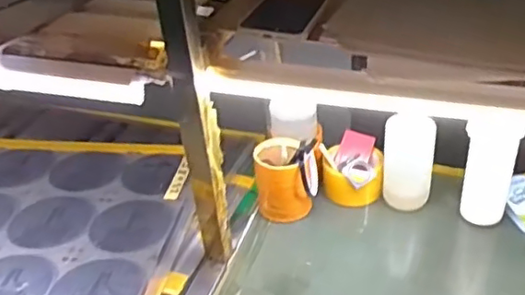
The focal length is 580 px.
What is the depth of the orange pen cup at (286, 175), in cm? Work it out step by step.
Edges: (277, 138), (286, 224)
Physical span ≈ 13.2 cm
Apparent span = √((286 − 277)² + (224 − 138)²) = 86 px
Distance from the camera = focal length × physical span / apparent span = 580 × 13.2 / 86 = 89.0 cm
